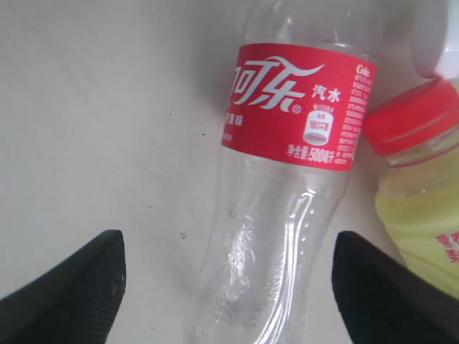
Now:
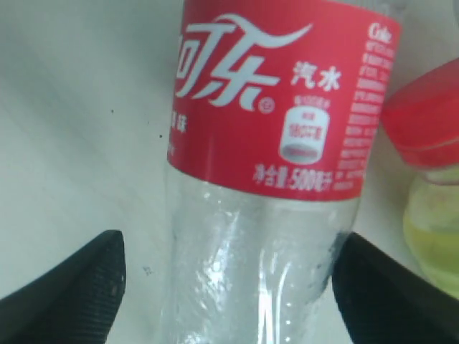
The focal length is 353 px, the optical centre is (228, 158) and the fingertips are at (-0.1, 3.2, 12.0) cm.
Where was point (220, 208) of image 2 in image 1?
[261, 173]
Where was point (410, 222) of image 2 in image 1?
[380, 196]
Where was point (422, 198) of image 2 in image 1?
[386, 180]
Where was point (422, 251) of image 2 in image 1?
[386, 213]
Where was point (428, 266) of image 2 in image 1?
[390, 224]
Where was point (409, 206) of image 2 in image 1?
[378, 188]
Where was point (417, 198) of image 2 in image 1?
[384, 182]
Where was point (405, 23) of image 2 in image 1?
[379, 65]
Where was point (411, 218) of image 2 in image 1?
[379, 193]
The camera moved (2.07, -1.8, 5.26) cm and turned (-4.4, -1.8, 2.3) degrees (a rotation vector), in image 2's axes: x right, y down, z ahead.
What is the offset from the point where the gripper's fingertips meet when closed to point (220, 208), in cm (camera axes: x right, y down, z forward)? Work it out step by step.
Match in image 1: (261, 173)
Lens distortion: small
Corrected for the turn = (261, 173) rotated by (4.4, 1.8, -2.3) degrees = (272, 144)
Disparity in y = 144 − 208 = -64 px
Pixels from centre = 144 − 158 = -14 px
Depth = (focal length × move down − pixels from centre × move ahead) / disparity = (353 × (-1.8) − (-14) × 5.26) / (-64) = (-635.4 − (-73.64)) / (-64) = -561.76 / (-64) = 8.8 cm
Right of the camera = (x − centre x) × depth / focal length = (220 − 228) × 8.8 / 353 = -0.2 cm
Down from the camera = (y − centre y) × depth / focal length = (208 − 158) × 8.8 / 353 = 1.2 cm
From the fingertips = (right, down, depth) − fingertips = (-0.2, 1.2, 8.8) − (-0.1, 3.2, 12.0) = (-0.1, -2.0, -3.2) cm
Between the fingers? no
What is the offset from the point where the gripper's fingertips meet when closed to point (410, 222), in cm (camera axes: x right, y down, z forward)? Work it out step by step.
Match in image 1: (380, 196)
Lens distortion: small
Corrected for the turn = (380, 196) rotated by (4.4, 1.8, -2.3) degrees = (393, 163)
Disparity in y = 163 − 222 = -59 px
Pixels from centre = 163 − 158 = 5 px
Depth = (focal length × move down − pixels from centre × move ahead) / disparity = (353 × (-1.8) − 5 × 5.26) / (-59) = (-635.4 − 26.3) / (-59) = -661.7 / (-59) = 11.2 cm
Right of the camera = (x − centre x) × depth / focal length = (410 − 228) × 11.2 / 353 = 5.8 cm
Down from the camera = (y − centre y) × depth / focal length = (222 − 158) × 11.2 / 353 = 2.0 cm
From the fingertips = (right, down, depth) − fingertips = (5.8, 2.0, 11.2) − (-0.1, 3.2, 12.0) = (5.9, -1.2, -0.8) cm
Between the fingers? no
